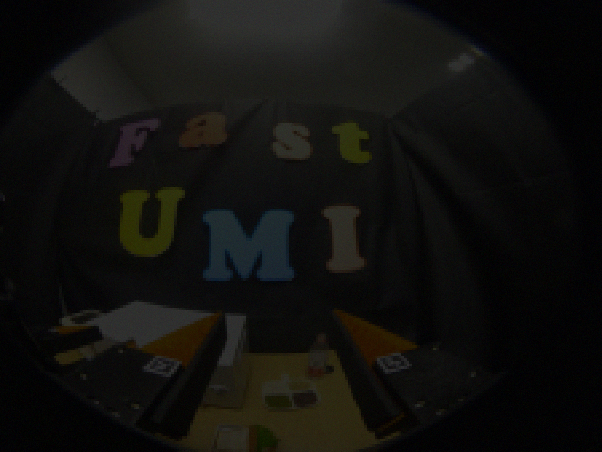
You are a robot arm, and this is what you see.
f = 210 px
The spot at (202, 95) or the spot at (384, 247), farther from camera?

the spot at (202, 95)

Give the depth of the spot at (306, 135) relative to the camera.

0.852 metres

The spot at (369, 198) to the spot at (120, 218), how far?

1.098 metres

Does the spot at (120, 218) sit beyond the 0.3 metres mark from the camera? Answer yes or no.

yes

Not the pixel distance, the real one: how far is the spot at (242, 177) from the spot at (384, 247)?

0.673 metres

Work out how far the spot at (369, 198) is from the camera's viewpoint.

0.855 metres

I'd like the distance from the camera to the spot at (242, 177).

0.757 metres

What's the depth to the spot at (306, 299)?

0.735 metres

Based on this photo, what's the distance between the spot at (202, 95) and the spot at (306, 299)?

2.340 metres

